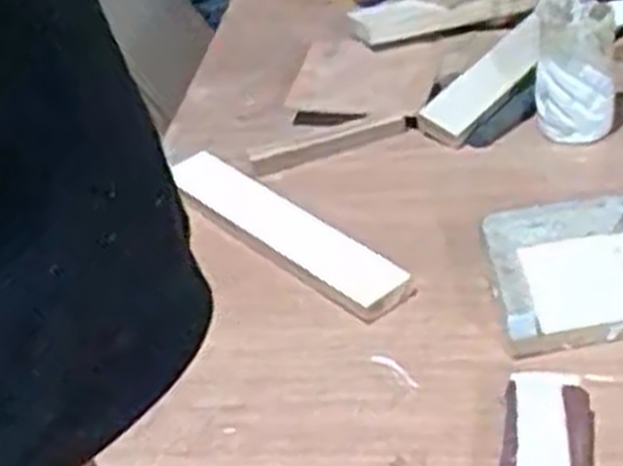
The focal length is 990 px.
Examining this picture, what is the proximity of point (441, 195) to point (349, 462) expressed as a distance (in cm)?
27.4

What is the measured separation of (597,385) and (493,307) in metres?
0.10

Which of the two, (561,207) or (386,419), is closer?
(386,419)

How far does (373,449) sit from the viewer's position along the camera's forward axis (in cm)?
61.6

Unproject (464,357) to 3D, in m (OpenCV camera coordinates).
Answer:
(0.101, 0.082, 0.654)

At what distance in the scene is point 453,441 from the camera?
612 mm

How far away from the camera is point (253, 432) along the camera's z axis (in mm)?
656

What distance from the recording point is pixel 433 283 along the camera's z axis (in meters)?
0.75

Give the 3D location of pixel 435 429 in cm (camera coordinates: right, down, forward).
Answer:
(7.7, 12.4, 61.7)

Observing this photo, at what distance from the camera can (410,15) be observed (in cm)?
107.2

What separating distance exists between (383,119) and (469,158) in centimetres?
10.4

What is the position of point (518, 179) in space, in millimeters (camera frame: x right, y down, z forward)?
(168, -44, 805)

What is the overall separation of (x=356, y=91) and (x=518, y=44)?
16.1 centimetres

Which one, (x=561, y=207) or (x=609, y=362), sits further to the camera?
(x=561, y=207)

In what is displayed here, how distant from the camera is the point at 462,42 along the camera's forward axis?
999mm

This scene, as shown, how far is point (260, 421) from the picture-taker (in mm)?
663

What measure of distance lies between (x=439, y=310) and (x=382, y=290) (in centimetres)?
4.3

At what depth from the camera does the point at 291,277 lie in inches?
29.80

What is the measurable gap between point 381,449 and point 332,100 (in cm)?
42.9

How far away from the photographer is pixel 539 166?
0.83 meters
